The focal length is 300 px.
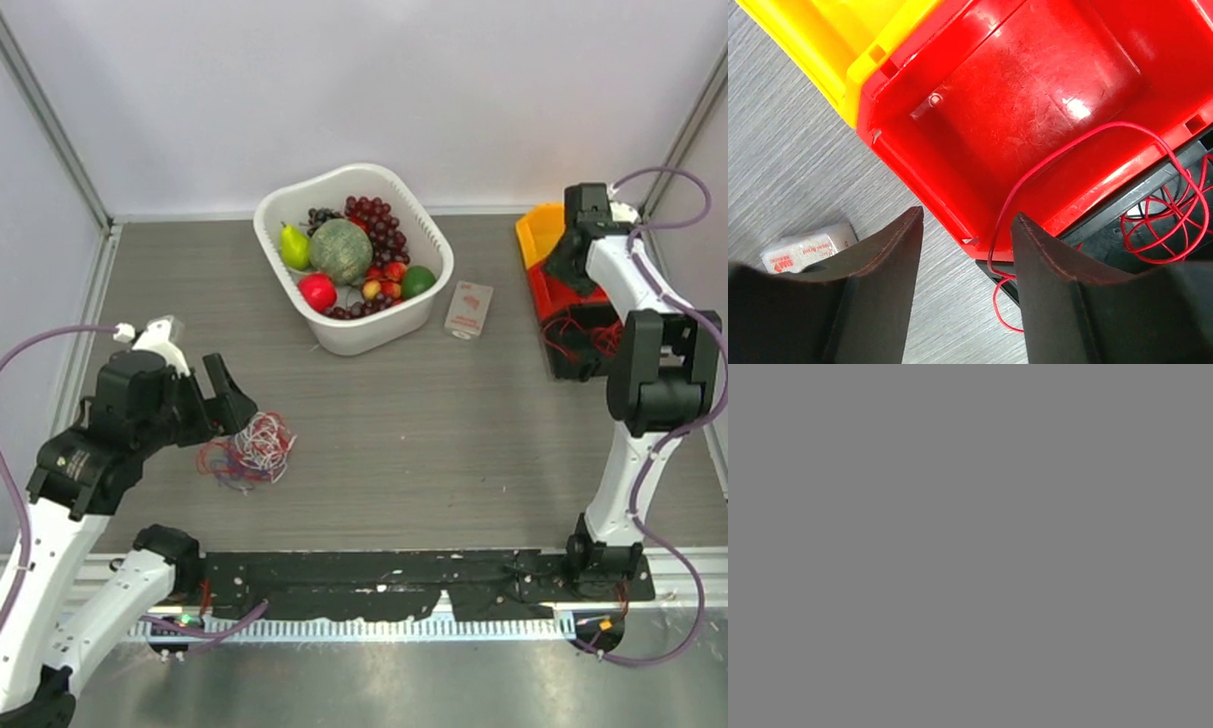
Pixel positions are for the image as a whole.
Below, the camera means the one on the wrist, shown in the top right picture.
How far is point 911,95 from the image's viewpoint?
18.5 cm

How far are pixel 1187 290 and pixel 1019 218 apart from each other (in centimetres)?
9.7

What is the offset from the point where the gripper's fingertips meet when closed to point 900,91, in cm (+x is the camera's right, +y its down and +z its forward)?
(-3.6, -6.8, 1.3)

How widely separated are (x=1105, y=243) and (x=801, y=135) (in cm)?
25.5

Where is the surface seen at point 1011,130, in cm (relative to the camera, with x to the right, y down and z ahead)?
(2.9, -3.7, 21.6)

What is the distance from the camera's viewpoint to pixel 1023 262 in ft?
0.376

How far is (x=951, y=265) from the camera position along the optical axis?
25.0 centimetres

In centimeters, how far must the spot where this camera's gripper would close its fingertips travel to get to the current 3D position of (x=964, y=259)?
10.9

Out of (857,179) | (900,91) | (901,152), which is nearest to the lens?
(900,91)

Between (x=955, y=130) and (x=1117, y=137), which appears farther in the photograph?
(x=955, y=130)

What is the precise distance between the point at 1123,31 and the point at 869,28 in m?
0.168

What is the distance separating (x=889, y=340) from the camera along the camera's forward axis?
3.61 inches

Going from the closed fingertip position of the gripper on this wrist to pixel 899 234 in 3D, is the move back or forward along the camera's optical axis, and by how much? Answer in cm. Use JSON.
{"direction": "back", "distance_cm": 4.1}

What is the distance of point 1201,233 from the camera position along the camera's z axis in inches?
6.97

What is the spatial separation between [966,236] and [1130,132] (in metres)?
0.114

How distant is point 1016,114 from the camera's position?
213 mm

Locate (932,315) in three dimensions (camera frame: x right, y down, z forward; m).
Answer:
(-0.035, 0.120, 0.264)

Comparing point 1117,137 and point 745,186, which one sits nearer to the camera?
point 1117,137

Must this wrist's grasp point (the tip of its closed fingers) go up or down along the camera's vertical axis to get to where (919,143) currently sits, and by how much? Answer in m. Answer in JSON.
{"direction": "up", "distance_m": 0.045}

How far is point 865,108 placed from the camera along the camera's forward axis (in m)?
0.157

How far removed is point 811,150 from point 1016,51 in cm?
17.7

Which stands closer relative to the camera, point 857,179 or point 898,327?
point 898,327

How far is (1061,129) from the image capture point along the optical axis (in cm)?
21.1

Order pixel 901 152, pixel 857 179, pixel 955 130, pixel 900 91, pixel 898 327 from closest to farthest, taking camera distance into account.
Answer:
pixel 898 327 → pixel 900 91 → pixel 901 152 → pixel 955 130 → pixel 857 179

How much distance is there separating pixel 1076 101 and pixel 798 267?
0.247 m

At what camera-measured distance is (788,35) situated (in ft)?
0.581

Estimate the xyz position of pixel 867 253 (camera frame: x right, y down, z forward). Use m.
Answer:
(-0.031, 0.022, 0.090)
